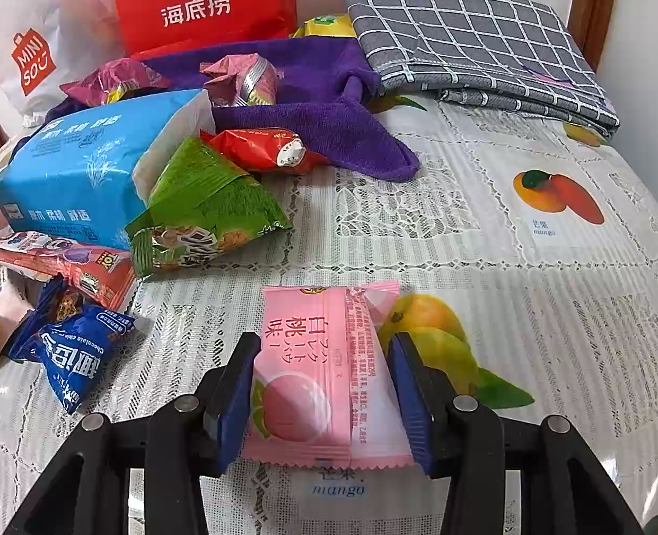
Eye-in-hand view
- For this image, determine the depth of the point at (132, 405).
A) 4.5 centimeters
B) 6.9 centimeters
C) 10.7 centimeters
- C
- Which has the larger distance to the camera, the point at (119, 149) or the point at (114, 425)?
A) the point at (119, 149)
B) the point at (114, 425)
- A
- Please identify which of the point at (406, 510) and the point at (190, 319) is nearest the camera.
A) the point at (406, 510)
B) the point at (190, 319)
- A
